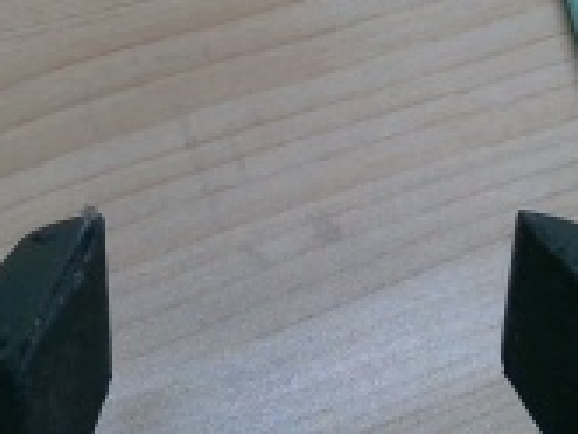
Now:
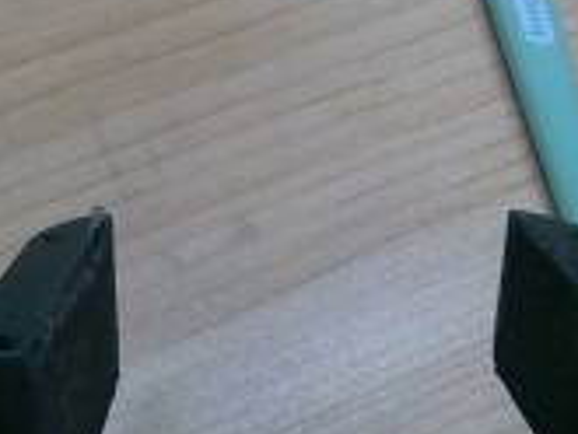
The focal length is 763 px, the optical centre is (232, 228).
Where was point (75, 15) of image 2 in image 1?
[162, 9]
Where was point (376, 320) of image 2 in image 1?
[457, 328]
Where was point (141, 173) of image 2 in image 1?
[226, 168]
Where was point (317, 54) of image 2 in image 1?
[401, 61]
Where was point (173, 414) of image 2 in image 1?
[254, 409]
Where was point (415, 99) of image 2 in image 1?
[498, 112]
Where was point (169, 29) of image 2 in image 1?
[256, 28]
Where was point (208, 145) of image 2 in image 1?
[293, 145]
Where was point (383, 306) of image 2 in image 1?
[465, 315]
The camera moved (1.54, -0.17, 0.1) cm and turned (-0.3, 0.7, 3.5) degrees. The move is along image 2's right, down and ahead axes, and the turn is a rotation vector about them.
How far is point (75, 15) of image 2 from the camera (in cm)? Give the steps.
Match in image 1: (162, 9)
Lens distortion: small
Corrected for the turn = (162, 9) rotated by (0.3, -0.7, -3.5) degrees = (139, 9)
Disparity in x = 139 − 75 = 64 px
Pixels from centre = 139 − 232 = -93 px
Depth = (focal length × move right − pixels from centre × move ahead) / disparity = (763 × 1.54 − (-93) × 0.1) / 64 = (1175.02 − (-9.3)) / 64 = 1184.32 / 64 = 18.5 cm
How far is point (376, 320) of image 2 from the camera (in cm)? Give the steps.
Match in image 1: (457, 328)
Lens distortion: small
Corrected for the turn = (457, 328) rotated by (0.3, -0.7, -3.5) degrees = (452, 310)
Disparity in x = 452 − 376 = 76 px
Pixels from centre = 452 − 232 = 220 px
Depth = (focal length × move right − pixels from centre × move ahead) / disparity = (763 × 1.54 − 220 × 0.1) / 76 = (1175.02 − 22) / 76 = 1153.02 / 76 = 15.2 cm
